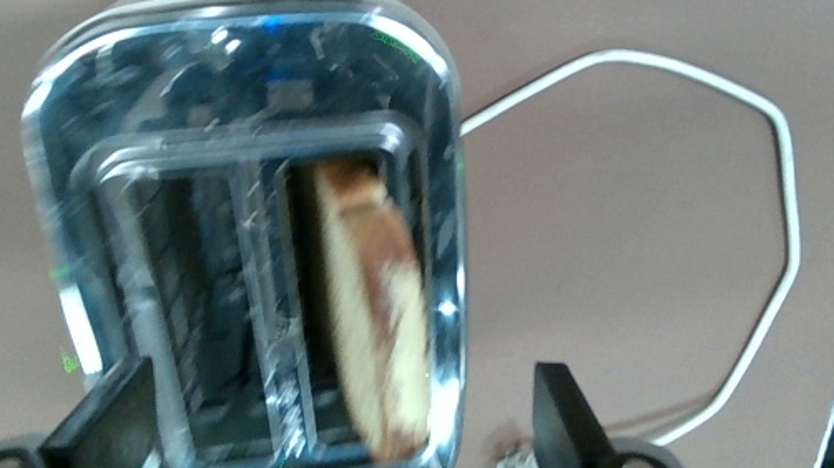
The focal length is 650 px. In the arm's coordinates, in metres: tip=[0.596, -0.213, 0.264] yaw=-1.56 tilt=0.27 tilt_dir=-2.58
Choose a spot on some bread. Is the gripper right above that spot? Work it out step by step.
Bread: at (374, 331)
Spot straight below the gripper: (332, 251)
Error right in the picture: about 0.011 m
Error up in the picture: about -0.016 m
Picture right, in the arm's axes = (cos(yaw), sin(yaw)) = (cos(-1.56), sin(-1.56)) = (0.011, -1.000)
Picture up, in the arm's axes = (-sin(yaw), cos(yaw)) = (1.000, 0.011)
Move = error right * picture right + error up * picture up = 0.011 * (0.011, -1.000) + (-0.016) * (1.000, 0.011) = (-0.016, -0.011) m
Goal = tip + move = (0.596, -0.213) + (-0.016, -0.011) = (0.580, -0.224) m
Length of the move = sqrt((-0.016)^2 + (-0.011)^2) = 0.019 m
Lined up (within 0.02 m)? 0.019 < 0.02, so yes
